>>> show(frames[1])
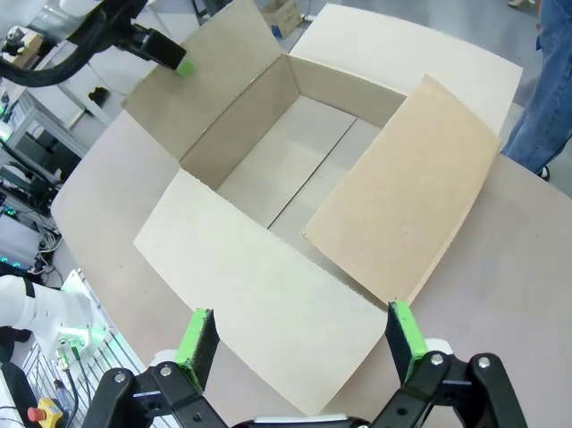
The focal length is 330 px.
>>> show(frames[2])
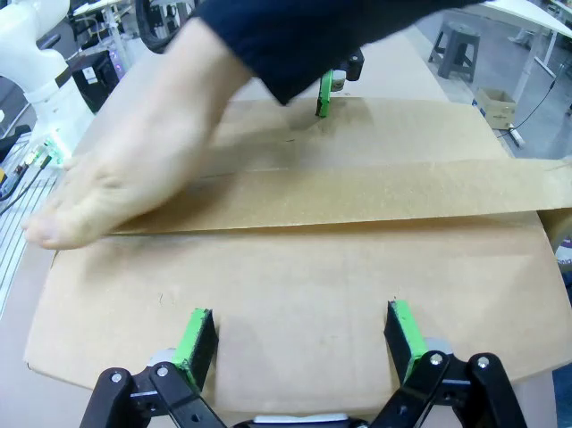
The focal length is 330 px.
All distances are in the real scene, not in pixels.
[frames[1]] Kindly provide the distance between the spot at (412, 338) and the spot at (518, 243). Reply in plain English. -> They're about 32.4 cm apart.
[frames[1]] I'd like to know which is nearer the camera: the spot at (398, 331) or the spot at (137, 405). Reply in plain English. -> The spot at (137, 405), by the look of it.
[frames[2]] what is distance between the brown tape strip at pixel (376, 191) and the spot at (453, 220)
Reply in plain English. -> I get 5.3 cm.
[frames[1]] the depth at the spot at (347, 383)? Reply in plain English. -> 34.8 cm.
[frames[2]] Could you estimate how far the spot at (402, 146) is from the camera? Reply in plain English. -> Roughly 25.8 cm from the viewpoint.
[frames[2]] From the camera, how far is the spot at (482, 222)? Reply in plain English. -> I'd estimate 17.9 cm.
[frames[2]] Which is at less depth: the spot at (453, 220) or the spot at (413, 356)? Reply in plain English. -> That would be the spot at (413, 356).
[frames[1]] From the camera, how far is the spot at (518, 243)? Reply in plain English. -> It's about 32.7 cm away.
